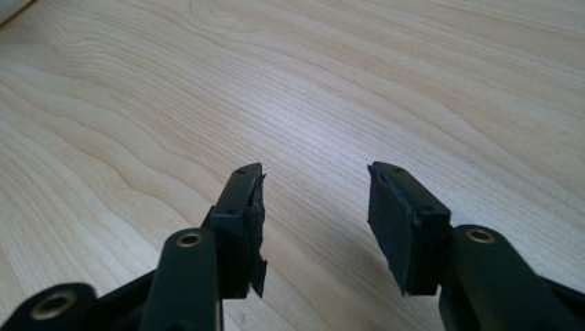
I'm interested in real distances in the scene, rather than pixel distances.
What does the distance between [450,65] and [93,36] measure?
0.864ft

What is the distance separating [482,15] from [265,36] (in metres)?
0.130

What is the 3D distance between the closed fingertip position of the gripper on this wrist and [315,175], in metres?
0.034

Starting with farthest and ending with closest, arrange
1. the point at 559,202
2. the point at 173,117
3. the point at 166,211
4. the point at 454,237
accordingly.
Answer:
1. the point at 173,117
2. the point at 166,211
3. the point at 559,202
4. the point at 454,237

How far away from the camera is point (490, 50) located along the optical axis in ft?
0.523

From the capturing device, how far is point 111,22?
24.4cm

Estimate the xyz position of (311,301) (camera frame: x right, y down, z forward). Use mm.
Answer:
(8, 55, 121)

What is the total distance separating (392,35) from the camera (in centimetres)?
17.8

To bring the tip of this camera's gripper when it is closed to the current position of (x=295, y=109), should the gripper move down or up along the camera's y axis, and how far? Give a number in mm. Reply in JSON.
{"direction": "up", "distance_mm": 40}

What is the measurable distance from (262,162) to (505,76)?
0.131 meters

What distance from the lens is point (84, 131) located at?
0.191 m

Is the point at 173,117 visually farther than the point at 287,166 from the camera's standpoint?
Yes

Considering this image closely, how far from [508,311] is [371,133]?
0.110 meters

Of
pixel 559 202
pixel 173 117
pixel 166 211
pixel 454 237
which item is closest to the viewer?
pixel 454 237

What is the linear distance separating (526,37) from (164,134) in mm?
207

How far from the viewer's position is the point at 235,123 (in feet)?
0.558

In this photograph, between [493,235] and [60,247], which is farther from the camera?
[60,247]

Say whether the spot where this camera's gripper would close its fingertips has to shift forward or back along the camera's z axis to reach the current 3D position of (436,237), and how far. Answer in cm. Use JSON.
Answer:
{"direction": "back", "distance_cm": 4.2}

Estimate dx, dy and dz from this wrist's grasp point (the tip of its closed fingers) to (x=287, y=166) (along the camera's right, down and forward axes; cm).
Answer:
(-1.1, -0.8, 3.9)

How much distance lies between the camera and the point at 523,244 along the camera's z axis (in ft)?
0.379

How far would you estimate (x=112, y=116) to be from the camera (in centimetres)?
19.2

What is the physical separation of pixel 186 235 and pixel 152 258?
88mm

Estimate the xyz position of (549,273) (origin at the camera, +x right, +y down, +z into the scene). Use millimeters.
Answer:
(95, 40, 110)

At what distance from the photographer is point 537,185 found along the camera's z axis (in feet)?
0.408

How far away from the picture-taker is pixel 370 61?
172mm

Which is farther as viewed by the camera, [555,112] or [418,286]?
[555,112]

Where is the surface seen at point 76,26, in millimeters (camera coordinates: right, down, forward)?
(-182, -118, 252)
